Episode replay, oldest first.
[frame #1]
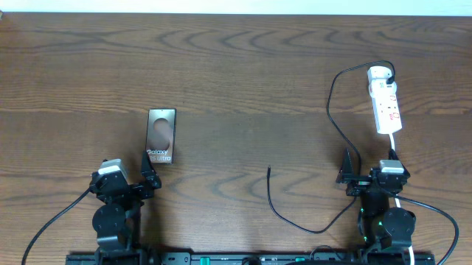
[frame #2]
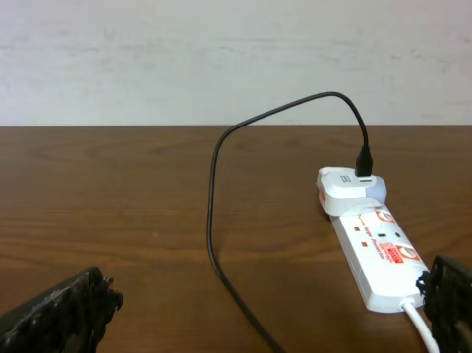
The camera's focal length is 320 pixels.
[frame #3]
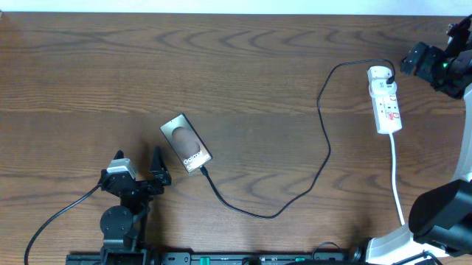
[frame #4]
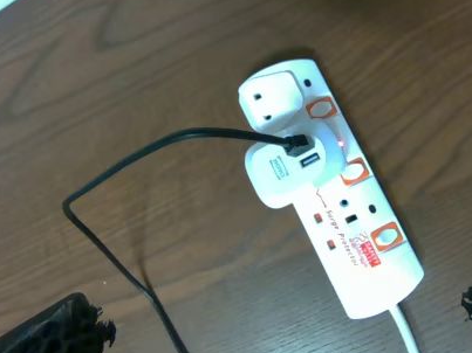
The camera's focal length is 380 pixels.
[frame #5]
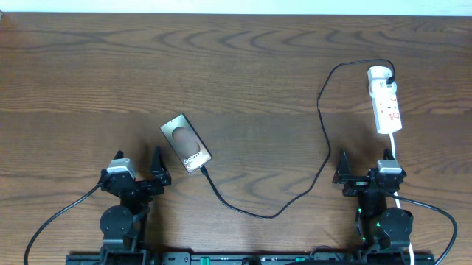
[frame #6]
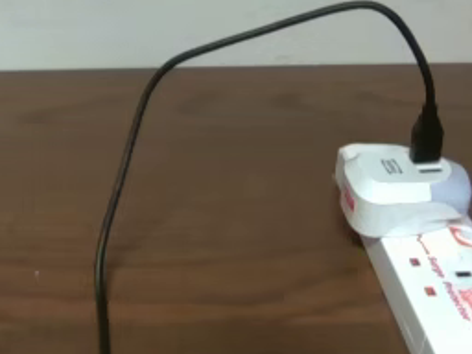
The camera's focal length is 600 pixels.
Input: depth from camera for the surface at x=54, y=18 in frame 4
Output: 0.40 m
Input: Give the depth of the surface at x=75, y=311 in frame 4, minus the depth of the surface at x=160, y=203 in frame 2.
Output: -0.31 m
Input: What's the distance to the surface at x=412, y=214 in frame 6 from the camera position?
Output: 0.34 m
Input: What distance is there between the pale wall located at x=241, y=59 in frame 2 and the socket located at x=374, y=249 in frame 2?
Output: 0.41 m
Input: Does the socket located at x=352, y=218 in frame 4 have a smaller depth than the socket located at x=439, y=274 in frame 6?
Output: yes
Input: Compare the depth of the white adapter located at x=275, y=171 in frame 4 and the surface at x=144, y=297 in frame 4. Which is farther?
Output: the surface at x=144, y=297 in frame 4
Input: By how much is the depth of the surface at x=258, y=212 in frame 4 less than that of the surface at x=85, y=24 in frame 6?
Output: 0.26 m
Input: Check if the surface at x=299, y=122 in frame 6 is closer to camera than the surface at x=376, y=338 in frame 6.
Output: no
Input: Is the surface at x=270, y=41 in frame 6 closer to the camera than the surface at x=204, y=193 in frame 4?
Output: no
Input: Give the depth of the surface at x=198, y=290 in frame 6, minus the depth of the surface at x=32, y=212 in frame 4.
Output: -0.06 m
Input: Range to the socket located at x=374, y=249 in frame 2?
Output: 0.29 m
